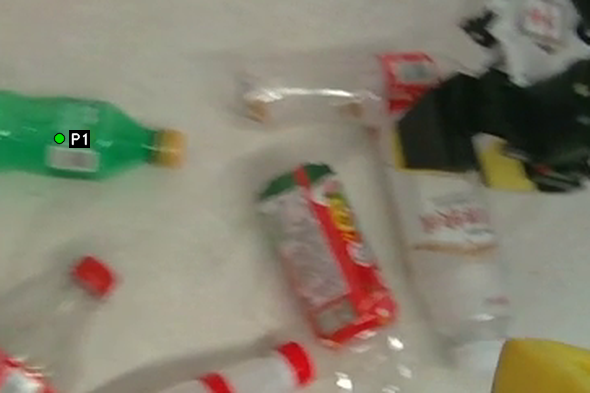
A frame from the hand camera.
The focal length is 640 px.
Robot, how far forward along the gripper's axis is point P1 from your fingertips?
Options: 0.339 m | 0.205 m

0.339 m

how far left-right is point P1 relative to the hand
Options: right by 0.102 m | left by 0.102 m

left by 0.102 m

